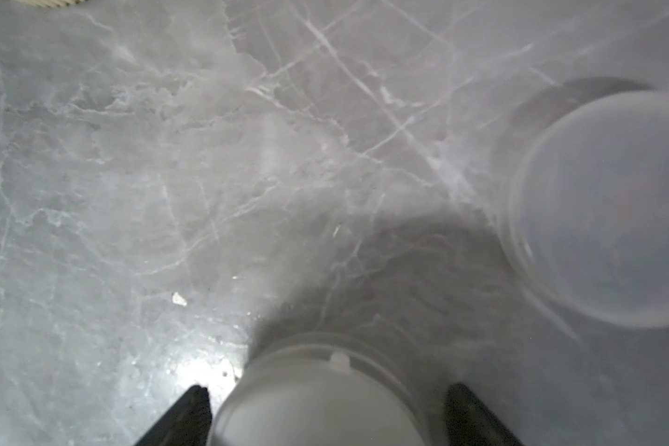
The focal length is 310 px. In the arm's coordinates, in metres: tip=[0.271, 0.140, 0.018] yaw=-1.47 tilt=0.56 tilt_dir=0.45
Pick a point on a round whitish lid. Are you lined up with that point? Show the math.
Round whitish lid: at (321, 435)
Spot straight below the gripper: (320, 402)
Gap right in the picture ≈ 0.004 m
Gap up in the picture ≈ 0.002 m
Picture right, in the arm's axes = (cos(yaw), sin(yaw)) = (cos(-1.47), sin(-1.47)) = (0.101, -0.995)
Picture up, in the arm's axes = (-sin(yaw), cos(yaw)) = (0.995, 0.101)
Move = gap right × picture right + gap up × picture up = 0.004 × (0.101, -0.995) + 0.002 × (0.995, 0.101) = (0.002, -0.004) m
Goal = tip + move = (0.271, 0.140) + (0.002, -0.004) = (0.273, 0.136) m
Distance to move = √(0.002² + (-0.004)²) = 0.004 m
Lined up (within 0.02 m)? 0.004 < 0.02, so yes
